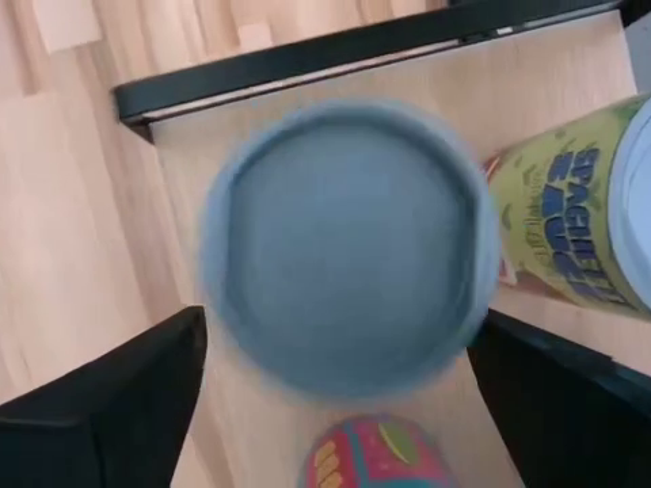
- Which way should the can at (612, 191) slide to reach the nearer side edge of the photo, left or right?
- right
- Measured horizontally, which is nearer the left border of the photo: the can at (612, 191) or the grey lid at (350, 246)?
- the grey lid
